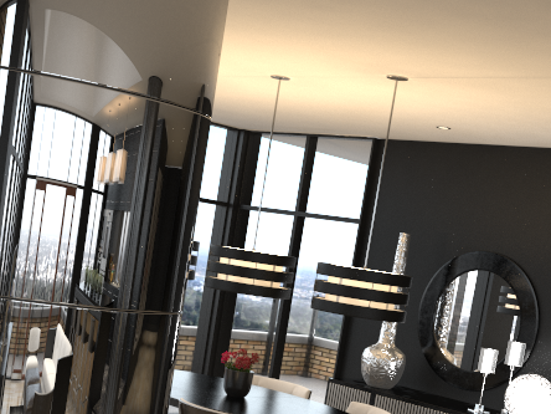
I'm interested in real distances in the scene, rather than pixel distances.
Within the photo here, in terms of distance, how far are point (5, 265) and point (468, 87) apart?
3.85 meters

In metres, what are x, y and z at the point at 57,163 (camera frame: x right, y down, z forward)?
(-0.58, -0.11, 2.95)

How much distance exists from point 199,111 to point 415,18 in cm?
173

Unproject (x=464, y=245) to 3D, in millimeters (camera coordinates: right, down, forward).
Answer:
(1469, 307, 8652)

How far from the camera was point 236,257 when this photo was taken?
259 inches

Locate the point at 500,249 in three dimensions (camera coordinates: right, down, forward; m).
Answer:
(1.70, 0.33, 8.43)

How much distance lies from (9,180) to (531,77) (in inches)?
135

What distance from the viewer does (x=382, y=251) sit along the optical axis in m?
9.19

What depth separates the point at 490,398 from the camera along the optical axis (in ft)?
27.2

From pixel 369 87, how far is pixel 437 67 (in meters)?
1.02

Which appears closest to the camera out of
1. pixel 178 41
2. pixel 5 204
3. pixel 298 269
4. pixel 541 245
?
pixel 5 204

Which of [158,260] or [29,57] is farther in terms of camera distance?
[158,260]

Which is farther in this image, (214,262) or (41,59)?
(214,262)

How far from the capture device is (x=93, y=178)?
9.83 ft

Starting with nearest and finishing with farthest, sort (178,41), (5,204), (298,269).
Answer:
(5,204) < (178,41) < (298,269)

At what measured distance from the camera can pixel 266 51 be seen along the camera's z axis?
606 centimetres

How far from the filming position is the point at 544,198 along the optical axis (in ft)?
27.1

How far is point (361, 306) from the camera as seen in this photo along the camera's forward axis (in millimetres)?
5931

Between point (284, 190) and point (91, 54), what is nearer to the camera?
point (91, 54)

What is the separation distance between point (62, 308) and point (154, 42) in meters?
0.77

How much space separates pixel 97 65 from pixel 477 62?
2896 millimetres

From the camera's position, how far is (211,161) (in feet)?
33.5

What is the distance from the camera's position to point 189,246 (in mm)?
3342
